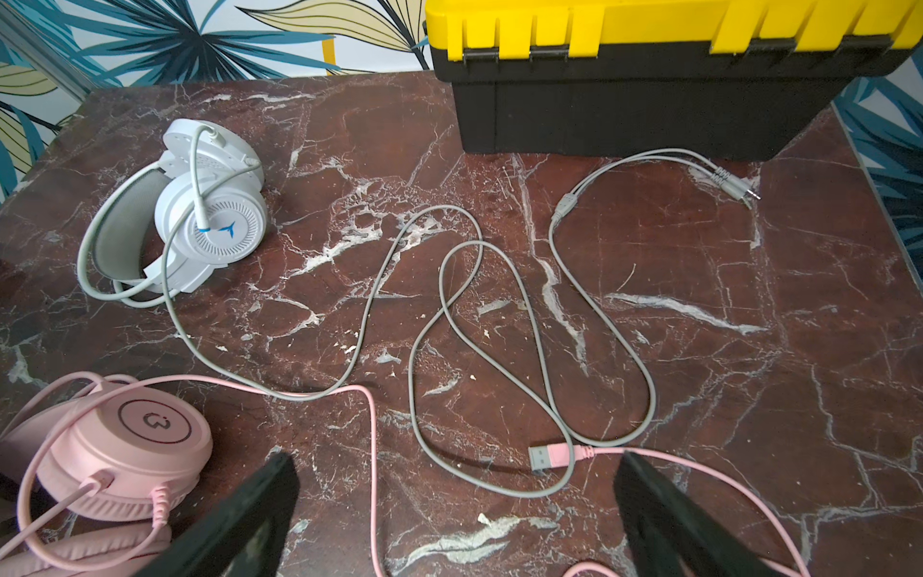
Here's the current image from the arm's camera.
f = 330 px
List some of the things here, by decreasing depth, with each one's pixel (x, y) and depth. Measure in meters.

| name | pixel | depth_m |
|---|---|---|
| white headphones | [207, 184] | 0.313 |
| black yellow toolbox | [731, 79] | 0.267 |
| pink headphones | [120, 449] | 0.224 |

